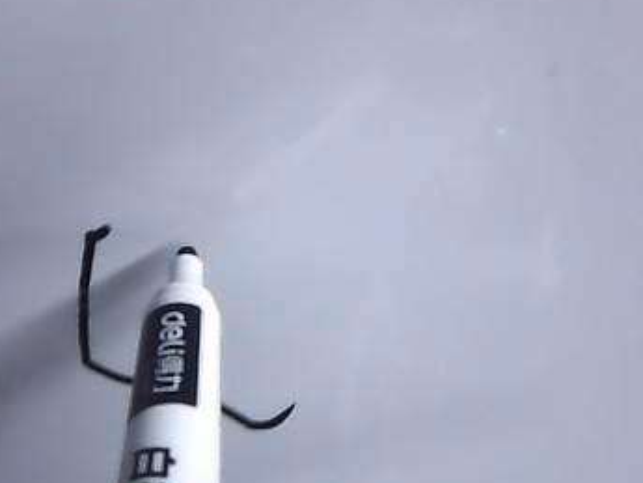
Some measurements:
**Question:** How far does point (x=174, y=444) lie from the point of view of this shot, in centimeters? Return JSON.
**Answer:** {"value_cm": 12.0}

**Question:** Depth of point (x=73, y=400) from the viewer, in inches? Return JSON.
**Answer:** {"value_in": 9.1}

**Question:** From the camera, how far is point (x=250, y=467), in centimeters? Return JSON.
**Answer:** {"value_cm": 23.2}

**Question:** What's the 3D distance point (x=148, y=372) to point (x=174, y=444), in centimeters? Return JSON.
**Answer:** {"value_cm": 1.9}

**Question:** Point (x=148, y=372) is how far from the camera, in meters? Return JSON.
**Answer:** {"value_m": 0.135}

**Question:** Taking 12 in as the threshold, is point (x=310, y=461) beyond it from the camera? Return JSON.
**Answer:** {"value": false}

